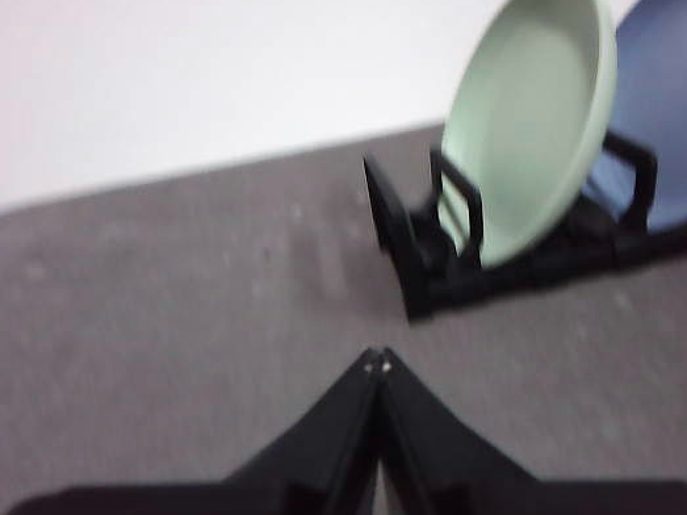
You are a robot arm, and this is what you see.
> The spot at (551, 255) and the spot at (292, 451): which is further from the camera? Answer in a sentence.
That's the spot at (551, 255).
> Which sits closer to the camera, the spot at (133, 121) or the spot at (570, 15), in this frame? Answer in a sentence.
That's the spot at (570, 15).
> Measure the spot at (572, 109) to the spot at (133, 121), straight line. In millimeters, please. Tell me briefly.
Estimated: 530 millimetres.
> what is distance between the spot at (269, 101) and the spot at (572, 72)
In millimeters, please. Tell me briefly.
Approximately 432 millimetres.
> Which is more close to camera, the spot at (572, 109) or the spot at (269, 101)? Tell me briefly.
Closer: the spot at (572, 109)
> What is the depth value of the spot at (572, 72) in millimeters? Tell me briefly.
Estimated at 354 millimetres.
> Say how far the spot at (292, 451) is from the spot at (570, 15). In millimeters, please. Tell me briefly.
About 354 millimetres apart.
